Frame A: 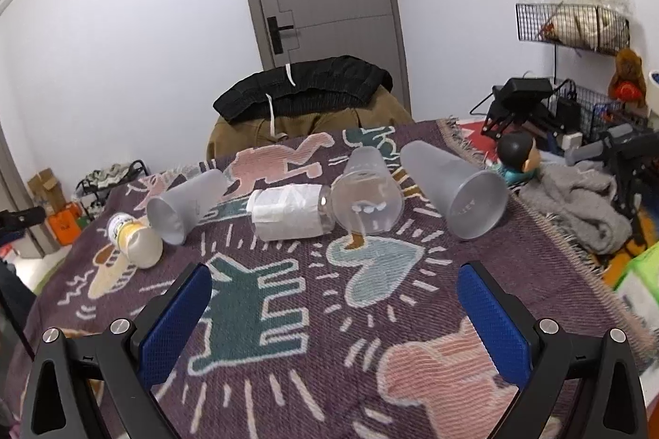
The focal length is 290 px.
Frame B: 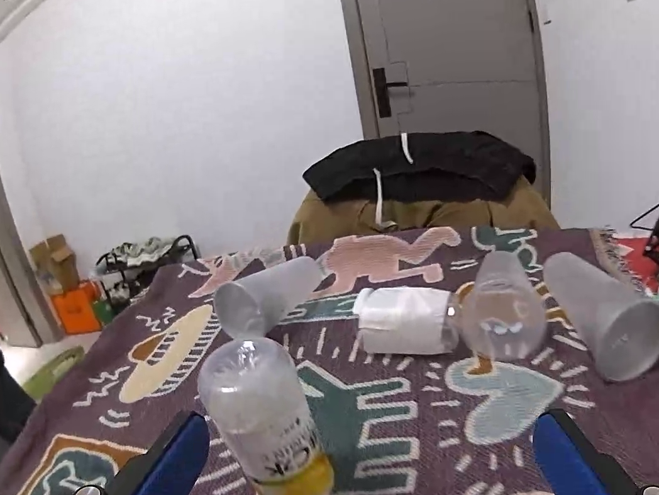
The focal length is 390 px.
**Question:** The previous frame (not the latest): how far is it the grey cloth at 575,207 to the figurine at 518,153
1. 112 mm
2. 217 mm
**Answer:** 1

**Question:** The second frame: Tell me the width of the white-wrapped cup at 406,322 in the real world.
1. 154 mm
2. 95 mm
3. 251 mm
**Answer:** 2

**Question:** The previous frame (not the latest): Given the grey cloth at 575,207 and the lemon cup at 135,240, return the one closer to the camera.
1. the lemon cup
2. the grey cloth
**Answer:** 2

